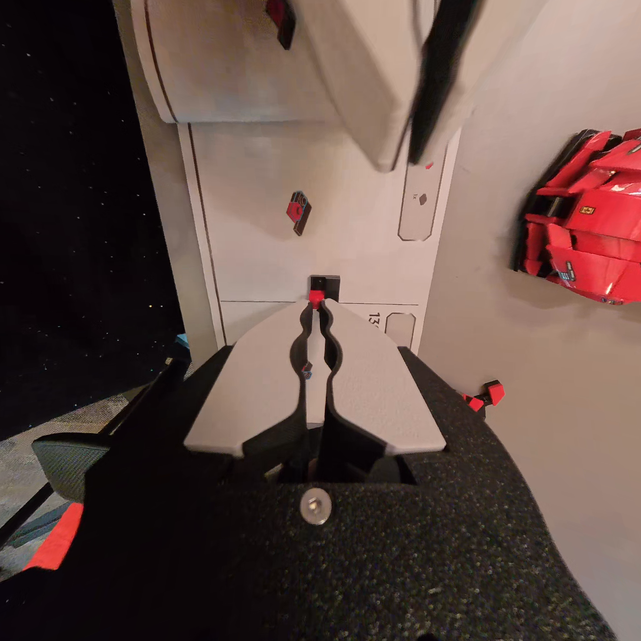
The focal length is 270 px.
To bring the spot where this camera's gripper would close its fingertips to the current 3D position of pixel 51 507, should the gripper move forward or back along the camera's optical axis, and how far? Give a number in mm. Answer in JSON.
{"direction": "forward", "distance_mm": 1221}

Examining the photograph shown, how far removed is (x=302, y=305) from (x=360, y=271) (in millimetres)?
47

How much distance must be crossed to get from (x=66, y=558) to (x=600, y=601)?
1.585 ft

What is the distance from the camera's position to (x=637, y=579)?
26.3 cm

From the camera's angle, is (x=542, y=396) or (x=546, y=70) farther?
(x=542, y=396)

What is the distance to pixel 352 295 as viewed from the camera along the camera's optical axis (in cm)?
15.4

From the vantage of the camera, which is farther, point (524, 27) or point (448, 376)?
point (448, 376)

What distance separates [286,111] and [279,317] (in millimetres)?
89

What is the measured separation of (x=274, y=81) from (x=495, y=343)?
176mm

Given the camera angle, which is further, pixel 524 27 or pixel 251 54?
pixel 251 54

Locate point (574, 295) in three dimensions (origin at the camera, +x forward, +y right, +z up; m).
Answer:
(0.150, 0.142, 0.014)

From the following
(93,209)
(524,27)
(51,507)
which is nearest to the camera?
(524,27)

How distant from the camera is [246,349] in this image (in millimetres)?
93

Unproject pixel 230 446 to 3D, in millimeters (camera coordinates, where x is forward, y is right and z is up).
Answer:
(64, -21, -30)

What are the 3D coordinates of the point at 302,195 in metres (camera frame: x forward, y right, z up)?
(0.133, -0.009, 0.062)

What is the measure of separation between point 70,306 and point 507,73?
24.9cm

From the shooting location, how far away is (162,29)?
0.326 ft

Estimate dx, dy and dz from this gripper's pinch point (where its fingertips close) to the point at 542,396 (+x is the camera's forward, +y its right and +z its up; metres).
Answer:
(0.034, 0.149, -0.059)

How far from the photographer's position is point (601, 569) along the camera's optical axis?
10.16 inches

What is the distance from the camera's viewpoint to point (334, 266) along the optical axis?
0.486 ft

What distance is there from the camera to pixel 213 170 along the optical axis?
0.427ft

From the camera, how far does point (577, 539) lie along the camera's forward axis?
240 mm

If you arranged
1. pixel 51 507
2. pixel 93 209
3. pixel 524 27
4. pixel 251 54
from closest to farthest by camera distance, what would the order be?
pixel 524 27 → pixel 251 54 → pixel 93 209 → pixel 51 507

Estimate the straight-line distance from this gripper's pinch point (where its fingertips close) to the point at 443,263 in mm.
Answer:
72

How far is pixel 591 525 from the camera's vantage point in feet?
0.759

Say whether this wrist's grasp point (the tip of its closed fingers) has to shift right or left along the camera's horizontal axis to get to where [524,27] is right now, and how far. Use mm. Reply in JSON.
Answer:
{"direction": "right", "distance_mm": 43}

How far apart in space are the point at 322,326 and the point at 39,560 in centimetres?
160.5
